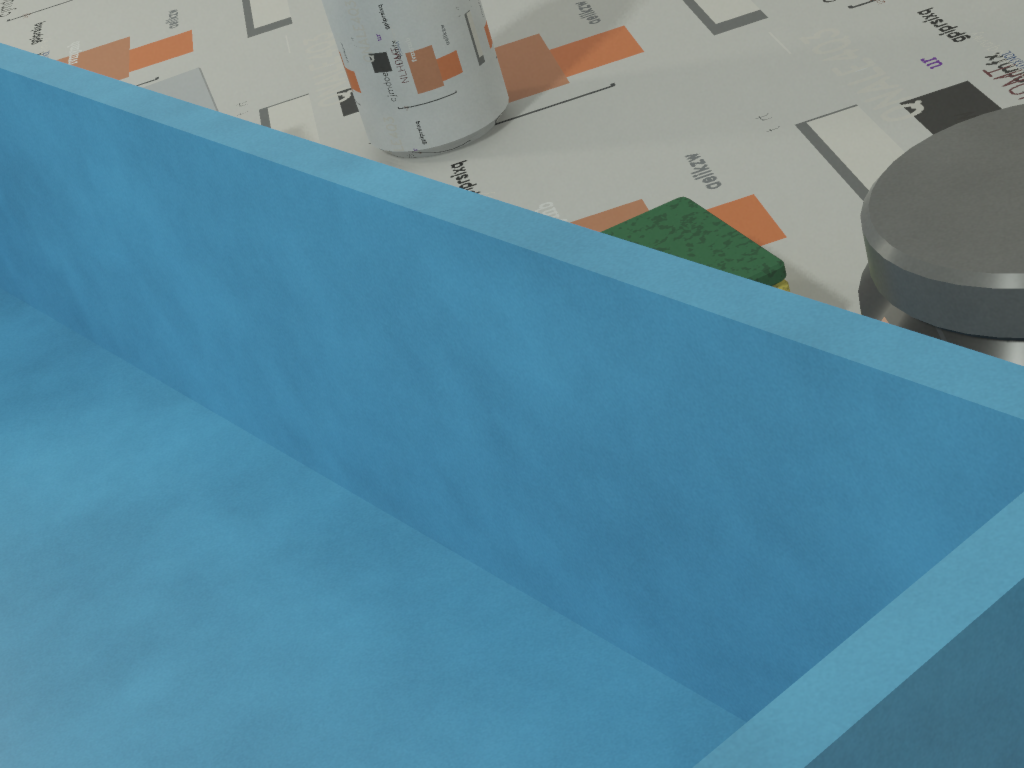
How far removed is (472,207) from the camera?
1.302ft

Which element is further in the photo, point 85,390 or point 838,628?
point 85,390

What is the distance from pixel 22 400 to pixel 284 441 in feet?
0.449

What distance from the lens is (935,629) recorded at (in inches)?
9.57

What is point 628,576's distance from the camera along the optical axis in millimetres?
415

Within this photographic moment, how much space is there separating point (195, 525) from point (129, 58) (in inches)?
19.15

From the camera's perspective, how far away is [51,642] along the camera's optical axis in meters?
0.508

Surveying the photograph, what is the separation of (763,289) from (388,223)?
0.380ft

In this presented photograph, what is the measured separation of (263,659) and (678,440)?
16.1 cm

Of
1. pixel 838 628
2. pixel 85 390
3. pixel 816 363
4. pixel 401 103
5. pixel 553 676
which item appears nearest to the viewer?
pixel 816 363

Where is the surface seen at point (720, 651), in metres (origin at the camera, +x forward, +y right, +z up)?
(0.399, 0.047, -0.060)

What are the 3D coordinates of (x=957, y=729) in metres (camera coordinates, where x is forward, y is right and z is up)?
(0.247, 0.062, -0.048)

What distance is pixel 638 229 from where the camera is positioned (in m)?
0.564

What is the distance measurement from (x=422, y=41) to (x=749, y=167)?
0.146 metres

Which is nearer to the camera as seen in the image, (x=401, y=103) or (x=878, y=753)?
(x=878, y=753)

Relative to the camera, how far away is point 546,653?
0.446 m

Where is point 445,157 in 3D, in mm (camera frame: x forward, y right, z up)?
(734, -27, 93)

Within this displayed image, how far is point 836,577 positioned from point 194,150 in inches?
9.11

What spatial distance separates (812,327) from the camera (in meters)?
0.317

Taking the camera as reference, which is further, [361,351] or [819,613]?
[361,351]

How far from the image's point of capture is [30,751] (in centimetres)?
46.8

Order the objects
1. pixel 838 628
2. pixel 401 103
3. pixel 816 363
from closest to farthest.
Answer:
pixel 816 363
pixel 838 628
pixel 401 103

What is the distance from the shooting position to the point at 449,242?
1.307 feet
